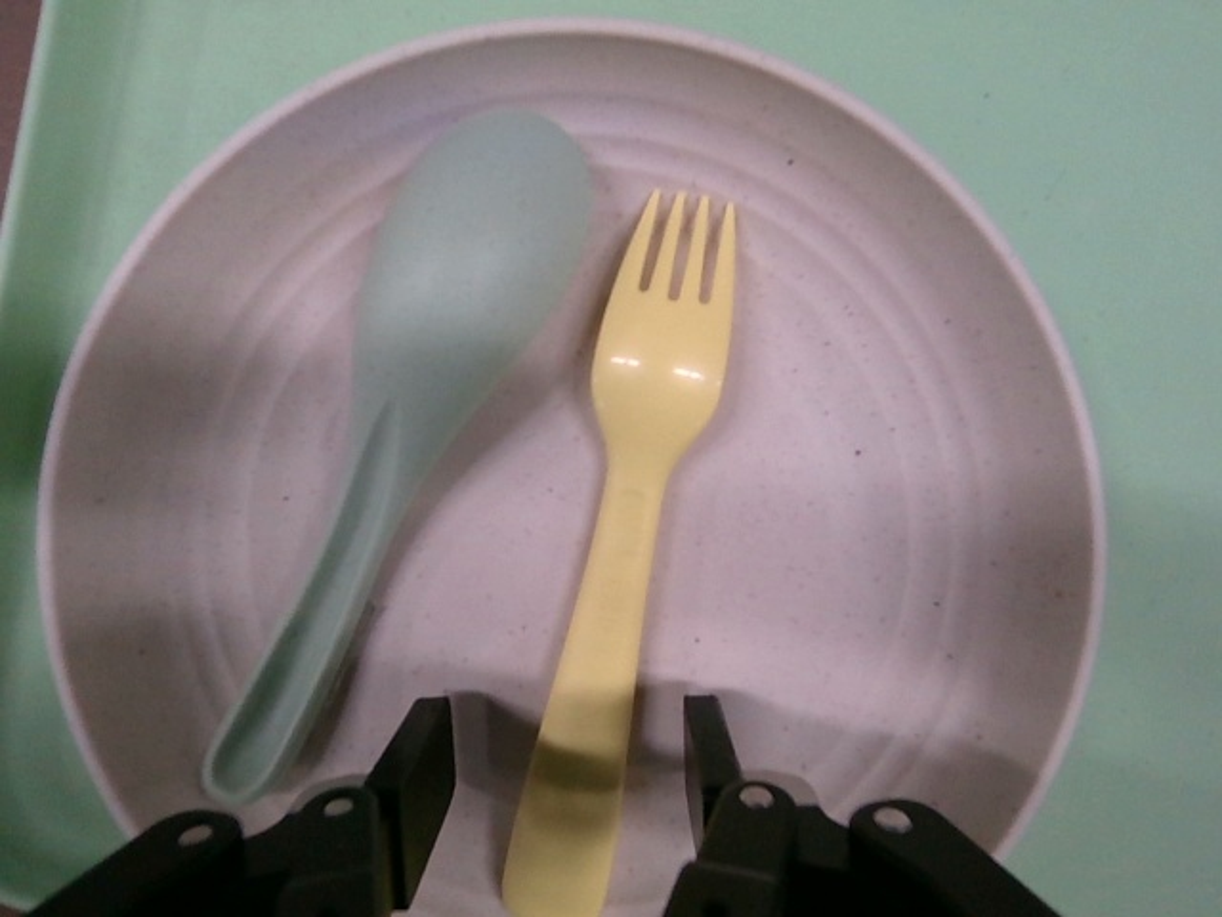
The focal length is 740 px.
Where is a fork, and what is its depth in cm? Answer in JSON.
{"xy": [663, 339], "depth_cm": 14.4}
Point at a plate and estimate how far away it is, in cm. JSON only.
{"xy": [881, 572], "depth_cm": 16.1}
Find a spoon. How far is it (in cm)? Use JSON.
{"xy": [482, 234], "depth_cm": 13.3}
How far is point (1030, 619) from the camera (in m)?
0.148
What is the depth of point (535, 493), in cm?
15.7
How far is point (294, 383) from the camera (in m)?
0.155
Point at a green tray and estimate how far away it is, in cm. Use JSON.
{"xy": [1072, 113], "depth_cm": 15.8}
